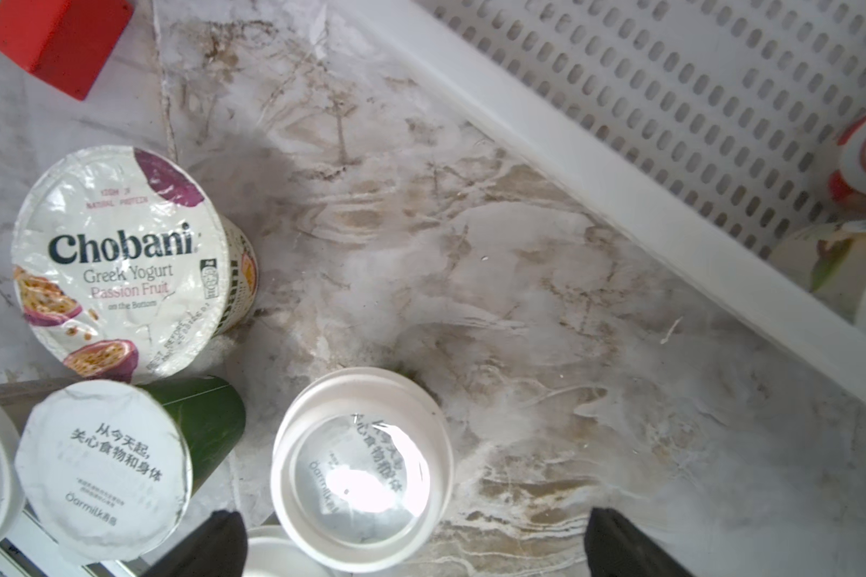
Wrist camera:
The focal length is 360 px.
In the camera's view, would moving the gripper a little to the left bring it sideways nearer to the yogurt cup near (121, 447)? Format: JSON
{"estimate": "yes"}
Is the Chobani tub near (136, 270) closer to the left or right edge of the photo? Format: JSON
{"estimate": "left"}
